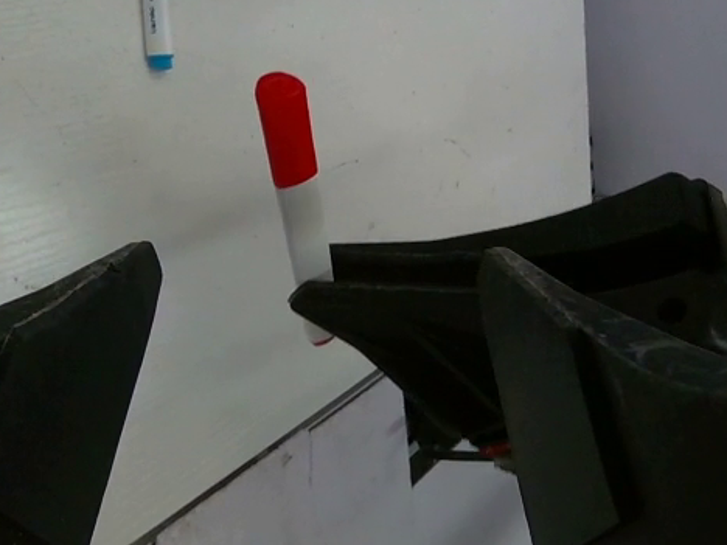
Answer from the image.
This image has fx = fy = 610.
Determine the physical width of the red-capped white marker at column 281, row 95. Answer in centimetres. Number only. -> 1.1
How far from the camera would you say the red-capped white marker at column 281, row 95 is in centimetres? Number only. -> 14.3
